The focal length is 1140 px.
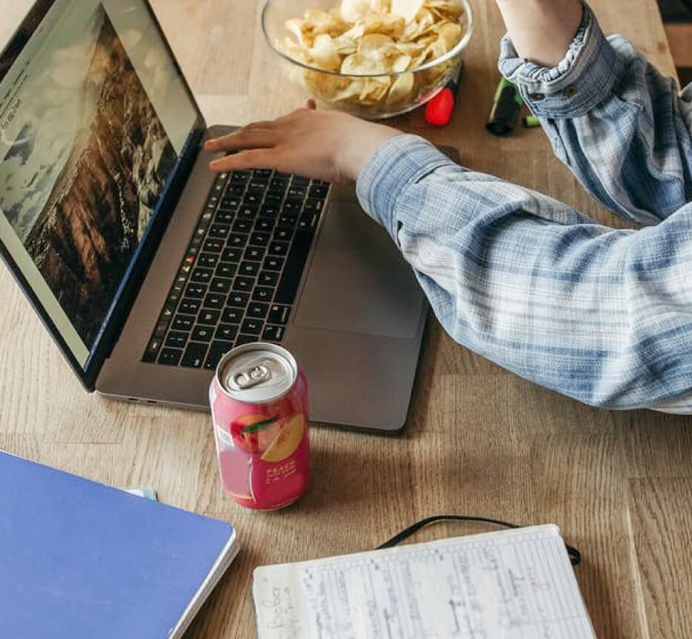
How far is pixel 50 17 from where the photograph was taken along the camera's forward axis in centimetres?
93

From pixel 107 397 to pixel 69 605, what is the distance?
0.69 feet

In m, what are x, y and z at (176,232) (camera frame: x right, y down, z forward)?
(-0.16, -0.08, 1.08)

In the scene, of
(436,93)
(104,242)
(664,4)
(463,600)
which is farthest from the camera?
(664,4)

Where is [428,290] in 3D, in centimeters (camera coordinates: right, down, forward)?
(7, -2, 94)

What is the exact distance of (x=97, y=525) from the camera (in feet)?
2.77

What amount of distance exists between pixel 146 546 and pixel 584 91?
23.4 inches

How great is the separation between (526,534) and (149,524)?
0.91 feet

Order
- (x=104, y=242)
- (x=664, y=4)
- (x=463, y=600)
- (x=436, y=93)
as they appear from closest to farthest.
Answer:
(x=463, y=600), (x=104, y=242), (x=436, y=93), (x=664, y=4)

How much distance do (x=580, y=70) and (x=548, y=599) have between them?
0.53 meters

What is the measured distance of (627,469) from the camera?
892 mm

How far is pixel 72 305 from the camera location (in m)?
0.92

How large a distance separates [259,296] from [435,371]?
0.18 m

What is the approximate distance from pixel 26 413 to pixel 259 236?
0.90 ft

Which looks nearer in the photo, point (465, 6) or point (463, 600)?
point (463, 600)

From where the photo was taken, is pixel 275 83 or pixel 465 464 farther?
pixel 275 83

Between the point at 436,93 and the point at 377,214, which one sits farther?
the point at 436,93

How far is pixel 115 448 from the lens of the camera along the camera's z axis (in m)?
0.92

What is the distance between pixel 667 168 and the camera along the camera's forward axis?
1095 millimetres

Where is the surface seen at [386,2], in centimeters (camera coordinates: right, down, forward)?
(5, -36, 127)

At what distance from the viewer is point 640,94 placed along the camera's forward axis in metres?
1.10

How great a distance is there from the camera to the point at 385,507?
2.85 feet

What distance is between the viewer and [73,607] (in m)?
0.79
